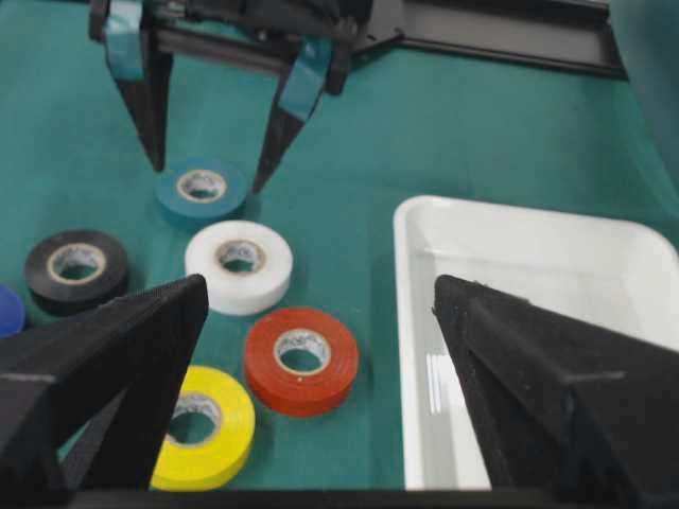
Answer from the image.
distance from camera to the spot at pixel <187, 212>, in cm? 50.1 cm
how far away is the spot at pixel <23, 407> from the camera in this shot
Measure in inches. 3.2 in
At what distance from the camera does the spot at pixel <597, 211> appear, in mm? 600 mm
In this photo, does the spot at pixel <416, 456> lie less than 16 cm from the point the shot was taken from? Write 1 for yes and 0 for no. 0
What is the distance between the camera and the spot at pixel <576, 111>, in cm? 70.9 cm
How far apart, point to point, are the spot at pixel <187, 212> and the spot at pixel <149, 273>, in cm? 5.4 cm
